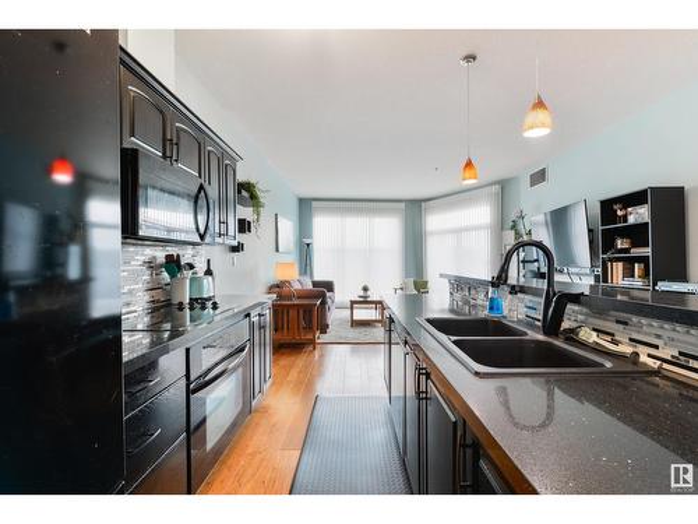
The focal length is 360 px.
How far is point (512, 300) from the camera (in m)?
1.973
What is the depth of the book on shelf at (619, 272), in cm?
402.3
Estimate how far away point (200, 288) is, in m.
2.502
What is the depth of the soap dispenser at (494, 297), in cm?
195.5
